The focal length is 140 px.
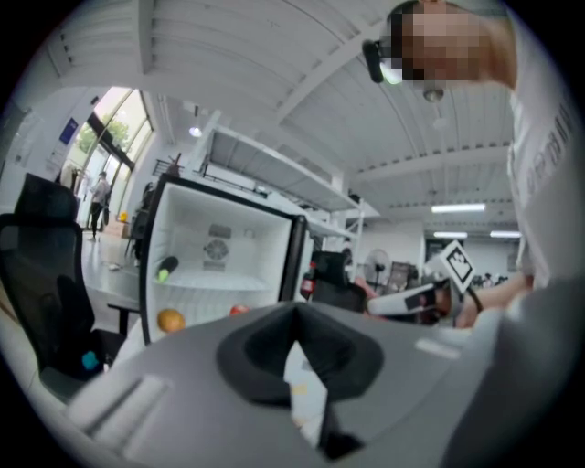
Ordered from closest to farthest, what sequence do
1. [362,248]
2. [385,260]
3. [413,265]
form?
[385,260] → [413,265] → [362,248]

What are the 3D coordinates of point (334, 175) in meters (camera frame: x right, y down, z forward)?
(0.747, -1.067, 2.364)

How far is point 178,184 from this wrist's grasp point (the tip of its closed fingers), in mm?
369

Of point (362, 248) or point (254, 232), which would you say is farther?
point (362, 248)

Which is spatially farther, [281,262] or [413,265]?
[413,265]

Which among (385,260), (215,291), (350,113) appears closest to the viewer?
(215,291)

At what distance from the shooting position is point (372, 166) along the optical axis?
7.222 feet

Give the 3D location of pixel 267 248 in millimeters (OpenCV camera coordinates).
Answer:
(-101, 55, 531)

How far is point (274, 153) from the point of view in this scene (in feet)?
3.253

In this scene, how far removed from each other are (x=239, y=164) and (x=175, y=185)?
1175 millimetres

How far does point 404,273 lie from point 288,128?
4.540 m

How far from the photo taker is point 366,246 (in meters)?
4.815

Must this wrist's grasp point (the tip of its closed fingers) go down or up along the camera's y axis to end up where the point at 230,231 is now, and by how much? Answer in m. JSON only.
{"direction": "up", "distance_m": 0.063}

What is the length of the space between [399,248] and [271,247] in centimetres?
492.4

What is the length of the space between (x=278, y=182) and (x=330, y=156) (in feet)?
3.896

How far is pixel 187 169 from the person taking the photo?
66.1cm

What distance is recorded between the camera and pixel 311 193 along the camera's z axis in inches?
64.88

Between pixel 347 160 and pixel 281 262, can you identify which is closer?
pixel 281 262

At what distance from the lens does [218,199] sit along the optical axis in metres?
0.329

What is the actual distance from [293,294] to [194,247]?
403mm

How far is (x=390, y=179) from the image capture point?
2.342m

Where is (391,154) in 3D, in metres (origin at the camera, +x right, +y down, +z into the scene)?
(1.575, -1.286, 1.752)

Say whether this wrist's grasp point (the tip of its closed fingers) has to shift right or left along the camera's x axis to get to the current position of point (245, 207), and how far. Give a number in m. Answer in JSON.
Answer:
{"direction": "left", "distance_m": 0.142}

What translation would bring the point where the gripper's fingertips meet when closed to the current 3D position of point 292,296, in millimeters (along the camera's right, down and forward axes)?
(-9, 150, 315)

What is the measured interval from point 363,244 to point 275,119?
4.871 meters

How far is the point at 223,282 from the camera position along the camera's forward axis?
0.384 m

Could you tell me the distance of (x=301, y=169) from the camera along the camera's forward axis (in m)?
1.150
